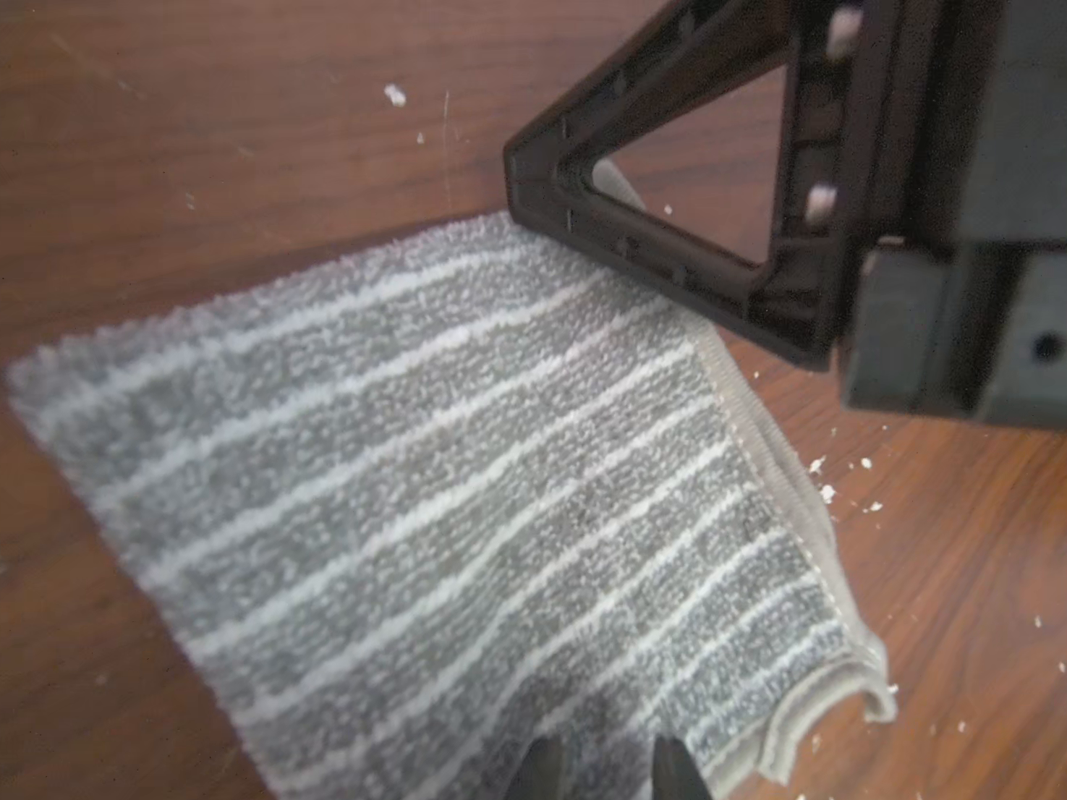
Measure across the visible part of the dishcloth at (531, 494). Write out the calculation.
Real size: about 13.6 cm
Edges: (213, 691), (737, 367)
Size in pixels = sqrt((737 - 213)^2 + (691 - 367)^2) = 616 px
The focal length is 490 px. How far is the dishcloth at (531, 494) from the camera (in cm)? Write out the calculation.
Distance from the camera = focal length * real size / size in pixels = 490 * 13.6 / 616 = 10.8 cm
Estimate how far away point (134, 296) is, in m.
0.09
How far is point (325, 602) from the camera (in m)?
0.09
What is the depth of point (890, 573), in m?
0.17
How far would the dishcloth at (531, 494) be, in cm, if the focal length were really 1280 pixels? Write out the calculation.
Distance from the camera = focal length * real size / size in pixels = 1280 * 13.6 / 616 = 28.3 cm
